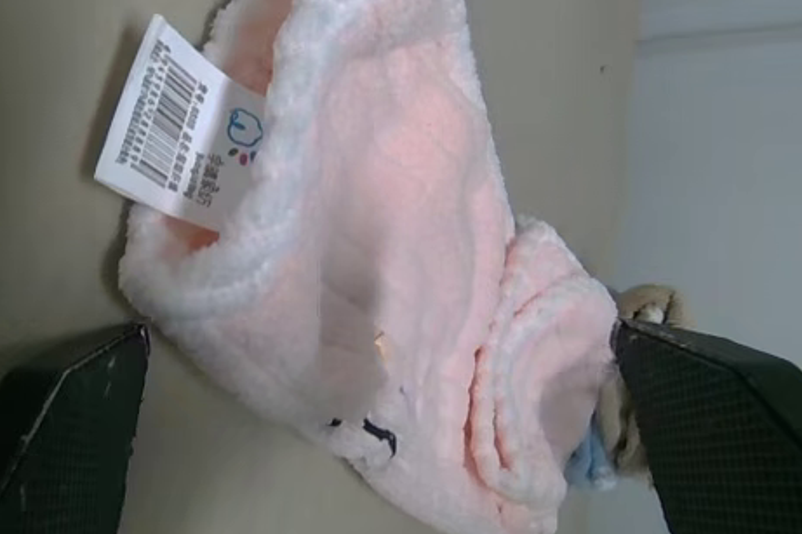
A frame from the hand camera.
Is the breadth of the barcode label smaller than 4 cm? Yes.
Camera-to-barcode label range? Use a full sentence. Relative to the camera, the barcode label sits at a depth of 9.5 cm.
